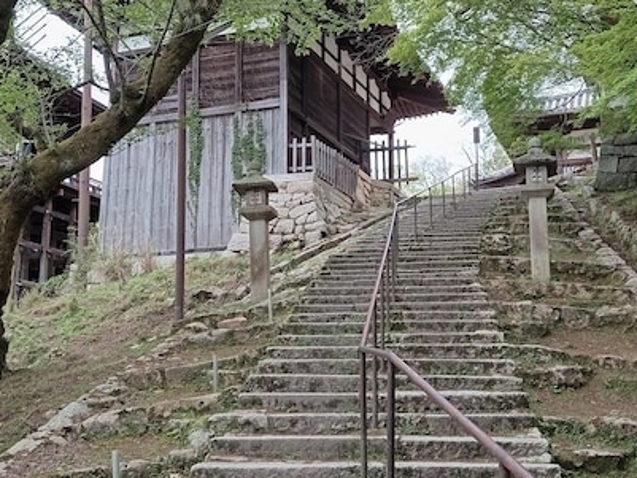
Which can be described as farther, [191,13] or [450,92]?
[450,92]

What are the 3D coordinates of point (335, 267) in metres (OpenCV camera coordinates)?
(0.27, 0.40, 10.68)

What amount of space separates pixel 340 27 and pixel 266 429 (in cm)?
707

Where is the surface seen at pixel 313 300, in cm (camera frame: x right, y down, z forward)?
(-4, 74, 905)

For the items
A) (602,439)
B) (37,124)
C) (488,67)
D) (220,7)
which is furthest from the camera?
(488,67)

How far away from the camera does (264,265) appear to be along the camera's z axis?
947 centimetres

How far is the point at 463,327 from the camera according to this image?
773 cm

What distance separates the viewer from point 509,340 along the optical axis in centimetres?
753

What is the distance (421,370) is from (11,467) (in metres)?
3.31

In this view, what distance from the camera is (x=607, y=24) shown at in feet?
31.5

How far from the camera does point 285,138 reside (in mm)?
15246

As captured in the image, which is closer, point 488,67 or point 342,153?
point 488,67

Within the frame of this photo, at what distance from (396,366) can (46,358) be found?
23.6 ft

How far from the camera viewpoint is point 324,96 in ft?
58.2

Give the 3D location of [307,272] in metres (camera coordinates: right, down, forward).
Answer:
(-0.15, 0.48, 10.84)

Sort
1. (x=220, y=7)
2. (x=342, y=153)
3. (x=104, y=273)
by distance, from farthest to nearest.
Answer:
(x=342, y=153)
(x=104, y=273)
(x=220, y=7)

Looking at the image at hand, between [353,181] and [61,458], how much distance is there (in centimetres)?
1197

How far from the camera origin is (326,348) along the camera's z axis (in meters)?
7.17

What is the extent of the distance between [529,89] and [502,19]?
6.00 ft

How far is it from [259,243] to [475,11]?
515 centimetres

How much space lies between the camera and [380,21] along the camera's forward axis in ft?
40.3

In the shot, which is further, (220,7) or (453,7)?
(453,7)

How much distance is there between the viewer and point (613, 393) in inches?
252
